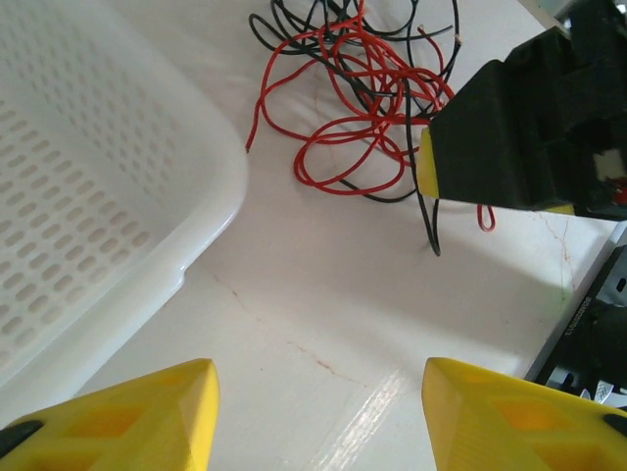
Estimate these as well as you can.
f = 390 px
Of the spot at pixel (411, 362) and the spot at pixel (593, 83), the lower depth value goes to the spot at pixel (593, 83).
The spot at pixel (580, 173) appears at a camera distance of thirteen centimetres.
The real-world distance between the spot at pixel (119, 265) and the spot at pixel (419, 127) is approximately twenty-six centimetres.
The spot at pixel (569, 223) lies at roughly thirty-five centimetres from the camera.
Measured from the camera, the spot at pixel (419, 127) is thirty-three centimetres away.
In this image, the depth of the spot at pixel (119, 265) is roughly twenty-three centimetres.
